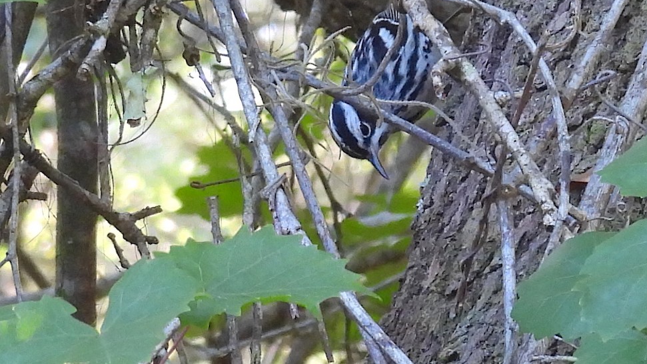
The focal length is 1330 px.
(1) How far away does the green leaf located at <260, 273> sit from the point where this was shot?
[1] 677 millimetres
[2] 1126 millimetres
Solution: [1]
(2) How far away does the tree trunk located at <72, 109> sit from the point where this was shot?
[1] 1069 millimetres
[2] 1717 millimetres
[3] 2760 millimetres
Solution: [1]
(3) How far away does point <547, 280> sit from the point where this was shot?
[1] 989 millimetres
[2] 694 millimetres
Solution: [2]
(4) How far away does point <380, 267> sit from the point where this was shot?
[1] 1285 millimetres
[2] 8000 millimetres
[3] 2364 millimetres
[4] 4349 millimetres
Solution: [1]
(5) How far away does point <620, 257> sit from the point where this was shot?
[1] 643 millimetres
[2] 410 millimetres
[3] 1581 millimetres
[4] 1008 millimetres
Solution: [1]
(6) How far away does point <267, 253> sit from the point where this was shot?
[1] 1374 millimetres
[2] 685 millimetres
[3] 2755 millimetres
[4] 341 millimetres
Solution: [2]
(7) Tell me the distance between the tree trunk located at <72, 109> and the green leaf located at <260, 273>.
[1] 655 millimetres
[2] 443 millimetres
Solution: [2]
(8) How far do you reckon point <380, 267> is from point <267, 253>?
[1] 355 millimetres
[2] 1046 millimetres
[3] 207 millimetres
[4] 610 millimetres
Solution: [4]
